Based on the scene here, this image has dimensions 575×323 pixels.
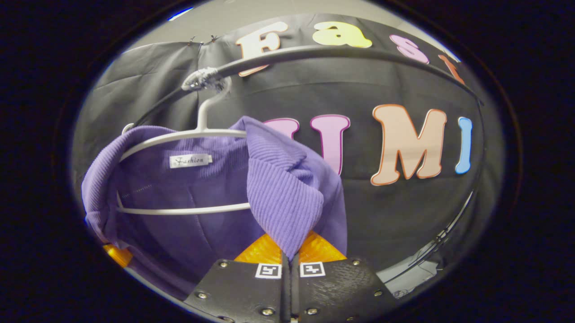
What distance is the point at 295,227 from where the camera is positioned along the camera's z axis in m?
0.098

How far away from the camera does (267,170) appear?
11.6 cm

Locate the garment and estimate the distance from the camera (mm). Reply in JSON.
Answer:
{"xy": [283, 197], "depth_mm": 106}

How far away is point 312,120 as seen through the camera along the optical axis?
43.8 centimetres

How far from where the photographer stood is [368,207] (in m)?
0.460

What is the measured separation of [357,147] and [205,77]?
17.27 inches

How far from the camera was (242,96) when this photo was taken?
486 millimetres

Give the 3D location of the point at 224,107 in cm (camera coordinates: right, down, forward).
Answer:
(-27.0, -27.7, 51.8)

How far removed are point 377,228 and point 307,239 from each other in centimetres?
57.4

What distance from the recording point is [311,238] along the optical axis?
0.344ft

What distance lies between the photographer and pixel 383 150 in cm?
37.2

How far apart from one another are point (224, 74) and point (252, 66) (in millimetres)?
32

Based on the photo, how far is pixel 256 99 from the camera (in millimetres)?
474

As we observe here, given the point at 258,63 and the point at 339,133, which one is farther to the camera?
the point at 339,133

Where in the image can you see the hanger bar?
(179,211)

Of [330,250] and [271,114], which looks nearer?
[330,250]

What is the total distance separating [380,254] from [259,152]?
85.9cm

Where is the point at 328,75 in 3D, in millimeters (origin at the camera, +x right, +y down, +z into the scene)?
(131, -340, 374)

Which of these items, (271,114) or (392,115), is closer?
(392,115)
